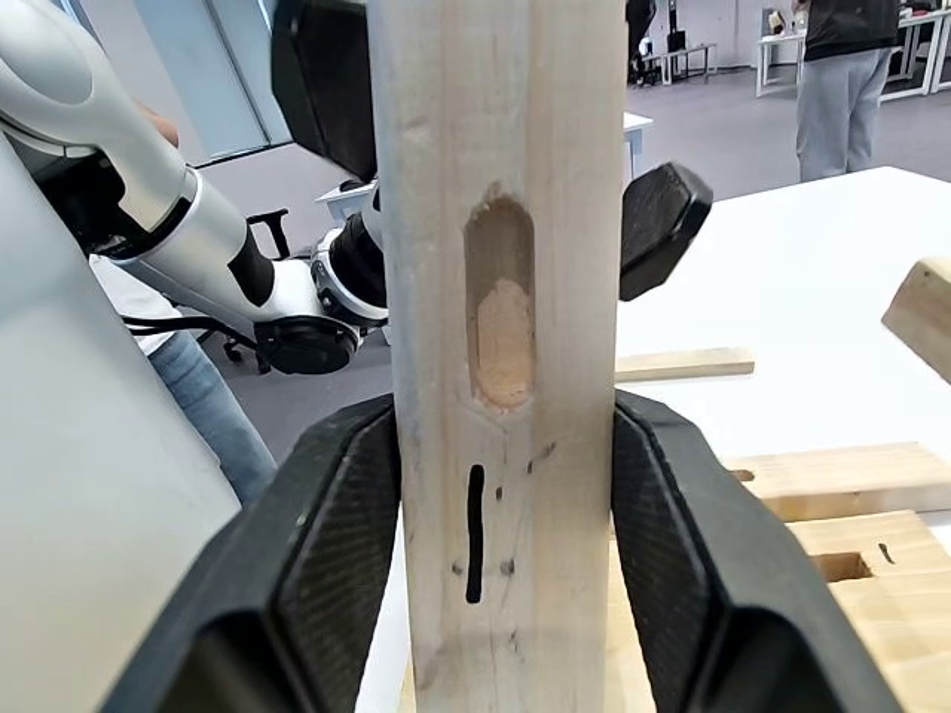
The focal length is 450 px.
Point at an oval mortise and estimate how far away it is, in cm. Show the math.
Position in the image: (502, 305)
Edges: (498, 196), (502, 409)
Span in the image = √((502 − 498)² + (409 − 196)²) = 213 px
Actual span ≈ 3.4 cm
Distance = focal length × actual span / span in the image = 450 × 3.4 / 213 = 7.2 cm
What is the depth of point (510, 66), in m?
0.06
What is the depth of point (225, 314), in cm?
32.2
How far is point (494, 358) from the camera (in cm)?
7.5
